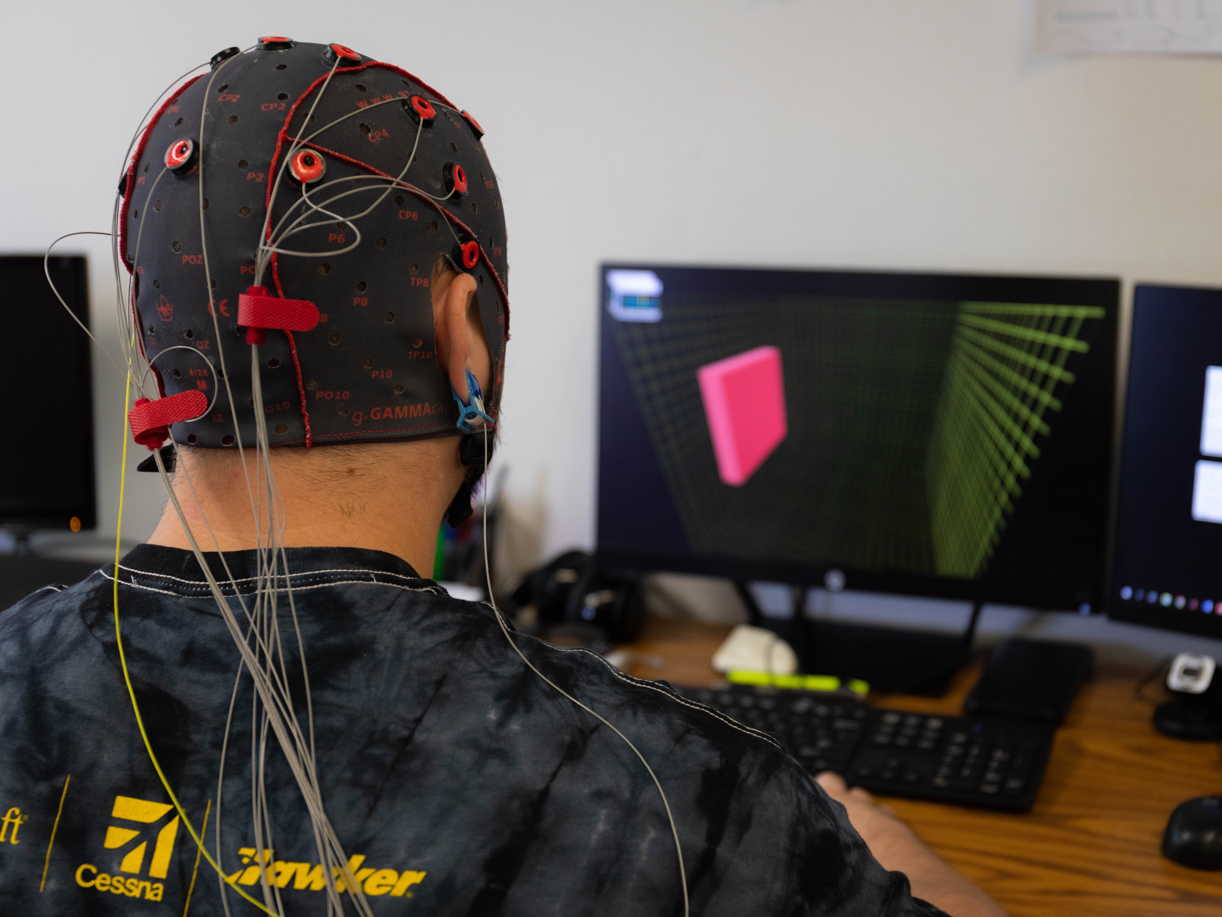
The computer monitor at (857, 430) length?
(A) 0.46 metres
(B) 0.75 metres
A
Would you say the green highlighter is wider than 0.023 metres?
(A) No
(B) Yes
A
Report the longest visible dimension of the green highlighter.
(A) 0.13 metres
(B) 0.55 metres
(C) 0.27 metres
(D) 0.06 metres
A
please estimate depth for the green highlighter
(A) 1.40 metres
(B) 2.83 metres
A
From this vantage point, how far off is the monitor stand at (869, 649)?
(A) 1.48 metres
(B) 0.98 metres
A
